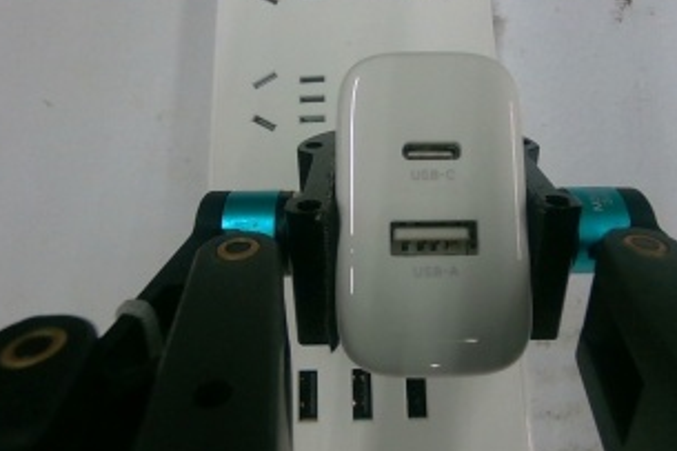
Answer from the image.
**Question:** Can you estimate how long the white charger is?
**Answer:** 0.060 metres

